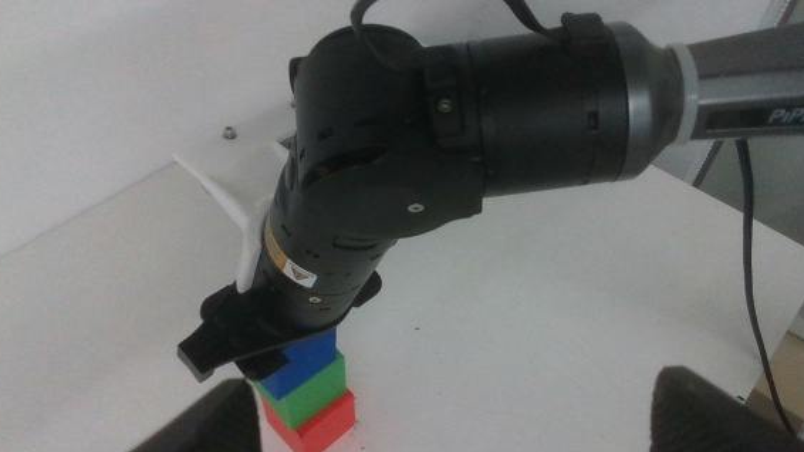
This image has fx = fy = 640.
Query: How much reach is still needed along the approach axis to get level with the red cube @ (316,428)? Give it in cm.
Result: Estimated 29.1 cm.
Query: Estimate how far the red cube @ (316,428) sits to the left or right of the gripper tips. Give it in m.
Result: It's 0.090 m to the left.
